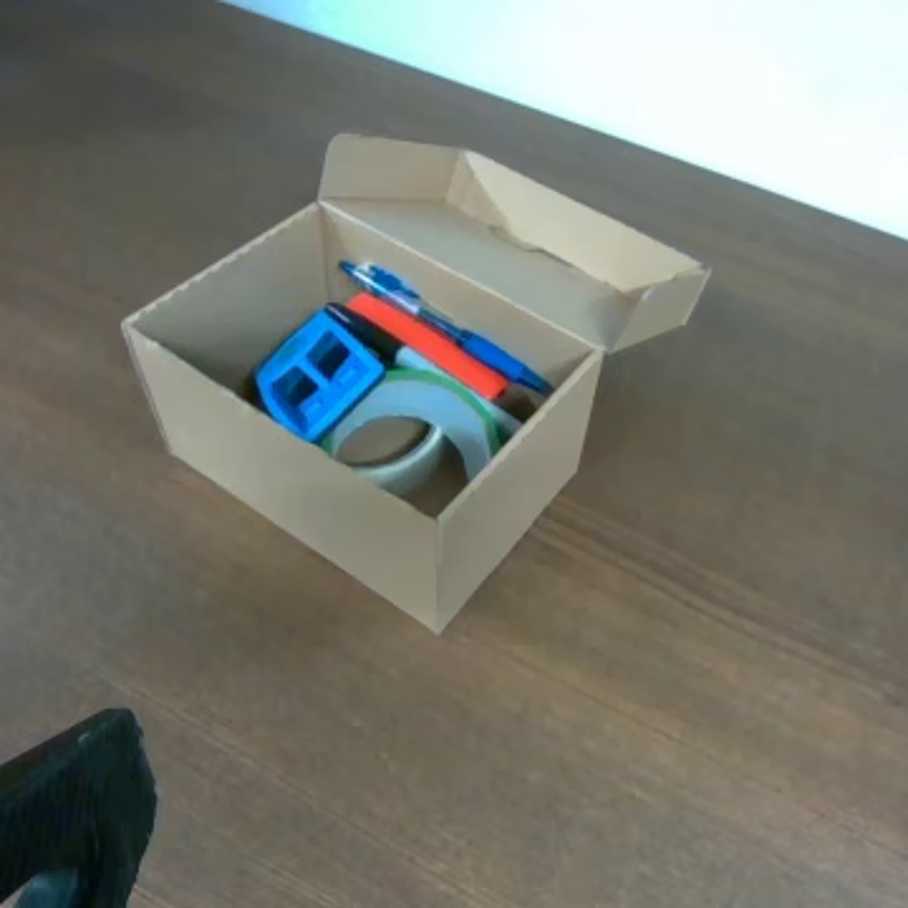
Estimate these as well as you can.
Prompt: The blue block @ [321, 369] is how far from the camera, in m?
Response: 0.401 m

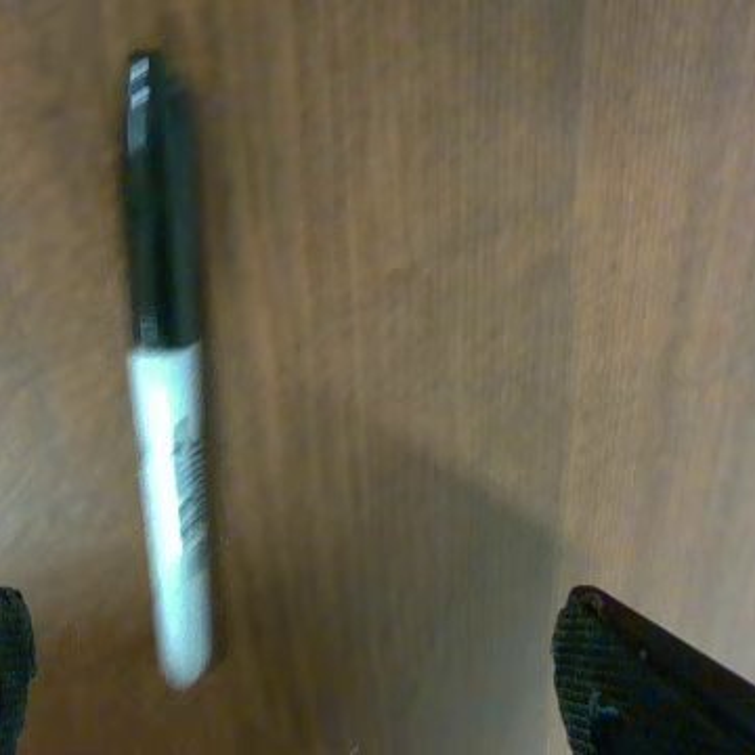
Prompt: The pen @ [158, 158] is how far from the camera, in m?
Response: 0.125 m

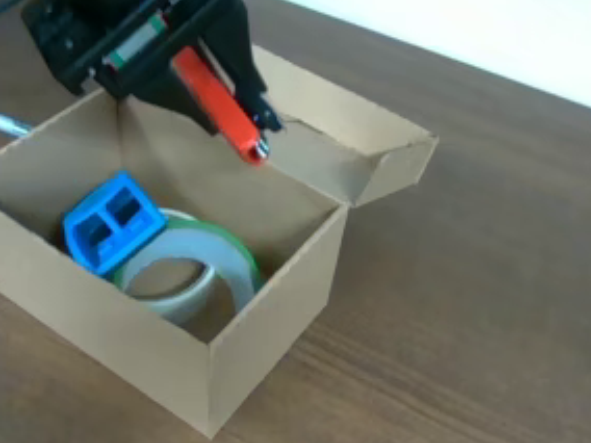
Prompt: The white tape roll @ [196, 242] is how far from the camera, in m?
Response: 0.422 m

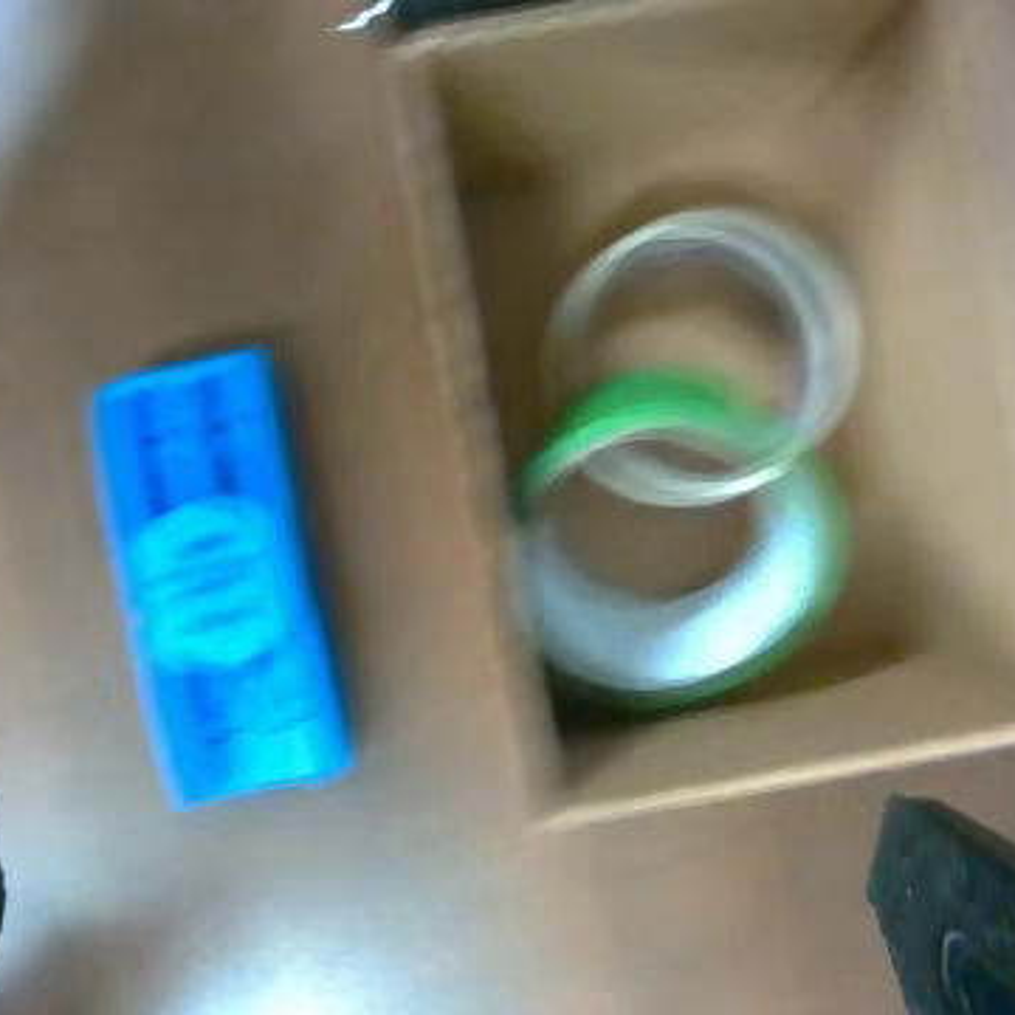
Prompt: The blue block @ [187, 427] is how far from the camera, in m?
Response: 0.300 m

